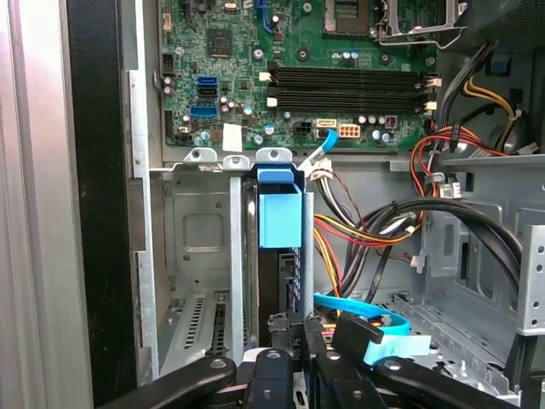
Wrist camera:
What is the depth value of the point at x=480, y=331, in centimetres? A rough figure will do. Just the number.
26
Estimate the distance that separates the point at x=310, y=249 and the motherboard at pixel x=298, y=50. Use centimetres. A rough figure will do. Just the number.
20
For this image, determine the depth of the motherboard at pixel x=298, y=50. Use centimetres. A rough figure will do. Just the number.
29
Give me the range from the camera to the point at x=310, y=249. Use centimetres. A rough figure will do. Just the number.
17
Distance of the point at x=401, y=365 from the lens, in centimetres? A rough figure will do. Just the number.
10
how far away is the point at x=536, y=211 from the camera in this shot
Use centimetres. A rough figure will do. Just the number.
21
